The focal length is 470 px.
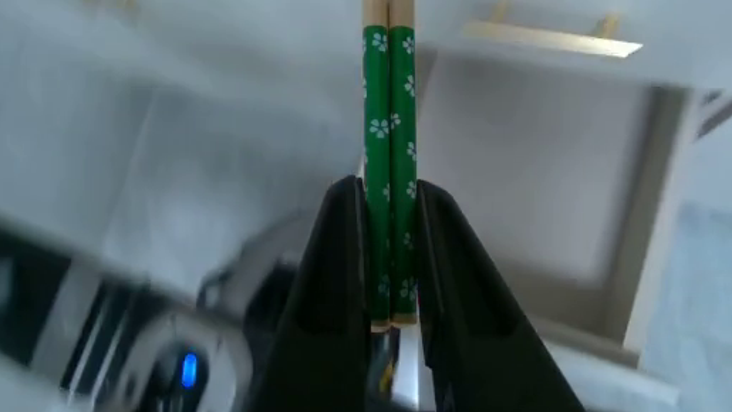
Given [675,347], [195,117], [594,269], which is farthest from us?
[195,117]

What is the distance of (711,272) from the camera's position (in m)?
0.90

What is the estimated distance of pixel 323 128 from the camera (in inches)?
45.69

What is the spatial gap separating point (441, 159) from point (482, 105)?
0.10m

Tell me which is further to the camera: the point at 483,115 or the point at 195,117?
the point at 195,117

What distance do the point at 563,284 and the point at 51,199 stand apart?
1.18 metres

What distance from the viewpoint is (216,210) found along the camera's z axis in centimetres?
122.2

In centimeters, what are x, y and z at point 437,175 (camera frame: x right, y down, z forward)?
(10.8, -4.6, 70.8)

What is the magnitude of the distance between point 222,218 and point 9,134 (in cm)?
50.5

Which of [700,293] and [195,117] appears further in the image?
[195,117]

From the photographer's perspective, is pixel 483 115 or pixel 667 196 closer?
pixel 667 196

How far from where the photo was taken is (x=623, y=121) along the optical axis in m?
0.65

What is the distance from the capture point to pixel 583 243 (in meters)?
0.65

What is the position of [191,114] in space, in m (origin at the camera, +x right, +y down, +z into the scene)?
(-0.490, -0.256, 1.280)

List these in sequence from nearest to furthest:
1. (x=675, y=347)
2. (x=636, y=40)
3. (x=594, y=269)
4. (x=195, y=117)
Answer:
(x=636, y=40) < (x=594, y=269) < (x=675, y=347) < (x=195, y=117)

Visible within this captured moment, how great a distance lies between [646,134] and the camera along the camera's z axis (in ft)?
2.09

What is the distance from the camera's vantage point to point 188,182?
4.120 ft

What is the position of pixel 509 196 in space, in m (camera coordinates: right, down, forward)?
(0.210, -0.013, 0.682)

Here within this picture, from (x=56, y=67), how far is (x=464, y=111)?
0.95 metres

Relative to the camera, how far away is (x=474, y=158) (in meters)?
0.70

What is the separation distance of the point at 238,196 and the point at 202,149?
0.584 feet

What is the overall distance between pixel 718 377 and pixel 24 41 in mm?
1555

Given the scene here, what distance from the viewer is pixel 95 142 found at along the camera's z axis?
120.0 centimetres
